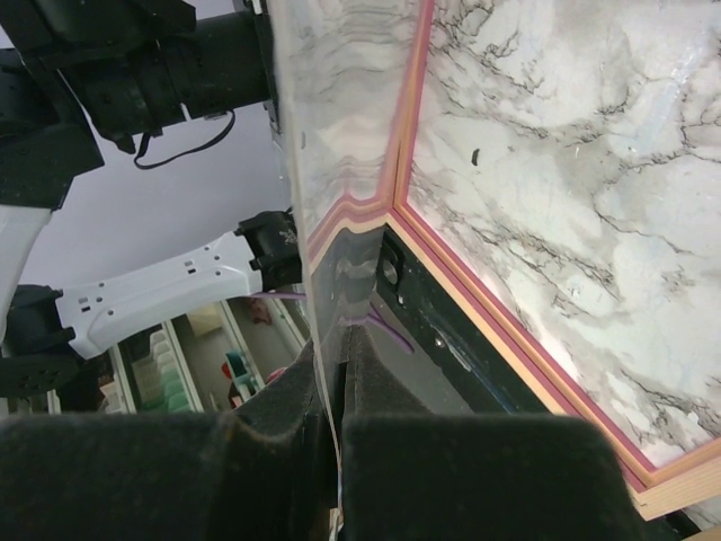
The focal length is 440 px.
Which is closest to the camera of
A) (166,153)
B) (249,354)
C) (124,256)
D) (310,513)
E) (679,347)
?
(310,513)

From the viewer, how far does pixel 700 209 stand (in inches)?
8.04

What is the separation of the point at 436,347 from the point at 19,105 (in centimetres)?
42.2

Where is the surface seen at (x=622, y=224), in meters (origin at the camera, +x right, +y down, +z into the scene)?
(0.143, -0.027, 0.243)

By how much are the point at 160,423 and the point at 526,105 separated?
28.5cm

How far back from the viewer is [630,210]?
23.5cm

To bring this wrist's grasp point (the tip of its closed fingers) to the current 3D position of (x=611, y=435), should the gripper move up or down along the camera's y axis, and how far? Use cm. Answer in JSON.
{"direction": "down", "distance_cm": 9.5}

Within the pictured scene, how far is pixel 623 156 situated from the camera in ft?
0.744

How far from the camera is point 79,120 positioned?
25.1cm

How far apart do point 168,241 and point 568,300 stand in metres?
0.690

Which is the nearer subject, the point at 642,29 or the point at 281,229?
the point at 642,29

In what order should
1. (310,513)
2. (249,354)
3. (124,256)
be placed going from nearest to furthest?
(310,513)
(124,256)
(249,354)

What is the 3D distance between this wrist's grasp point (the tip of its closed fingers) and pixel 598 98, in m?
0.185

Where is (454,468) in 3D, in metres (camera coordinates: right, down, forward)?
(0.006, 0.014, 0.031)

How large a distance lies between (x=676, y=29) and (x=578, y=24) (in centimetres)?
4.9

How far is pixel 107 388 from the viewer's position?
96.24 inches

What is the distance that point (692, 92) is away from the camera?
189 millimetres

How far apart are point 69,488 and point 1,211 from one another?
1.035ft

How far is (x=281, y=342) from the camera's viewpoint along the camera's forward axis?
2.812 m

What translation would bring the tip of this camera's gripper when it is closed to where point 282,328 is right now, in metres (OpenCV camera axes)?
(-0.510, 0.334, 2.669)

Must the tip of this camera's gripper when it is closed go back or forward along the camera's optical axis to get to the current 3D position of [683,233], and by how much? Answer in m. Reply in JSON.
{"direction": "forward", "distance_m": 0.066}

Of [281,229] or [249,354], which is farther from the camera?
[249,354]

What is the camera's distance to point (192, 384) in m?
2.317

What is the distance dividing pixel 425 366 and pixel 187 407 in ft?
6.806

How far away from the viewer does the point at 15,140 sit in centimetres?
23.7

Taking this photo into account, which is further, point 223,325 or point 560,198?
point 223,325

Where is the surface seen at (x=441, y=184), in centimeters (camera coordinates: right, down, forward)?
(6.7, -7.6, 38.0)
